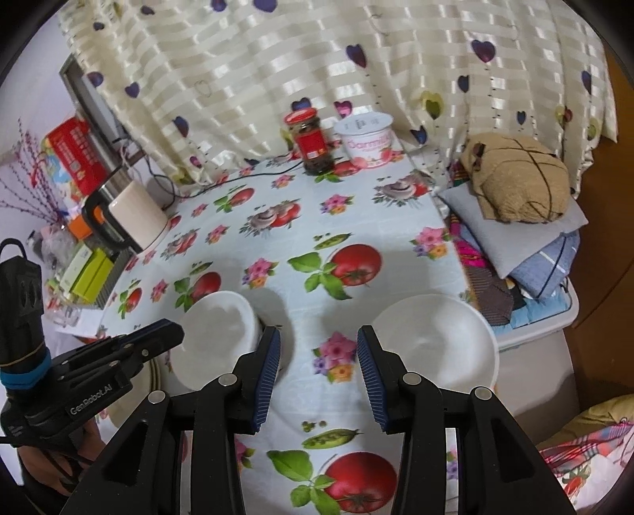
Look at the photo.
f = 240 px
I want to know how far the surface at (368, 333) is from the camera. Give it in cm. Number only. 11.1
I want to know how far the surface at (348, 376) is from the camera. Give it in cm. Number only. 22.5
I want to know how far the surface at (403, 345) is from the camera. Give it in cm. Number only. 20.0
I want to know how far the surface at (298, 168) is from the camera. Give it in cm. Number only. 52.5
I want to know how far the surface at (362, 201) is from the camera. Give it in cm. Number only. 37.9
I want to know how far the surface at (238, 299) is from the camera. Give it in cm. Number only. 23.8
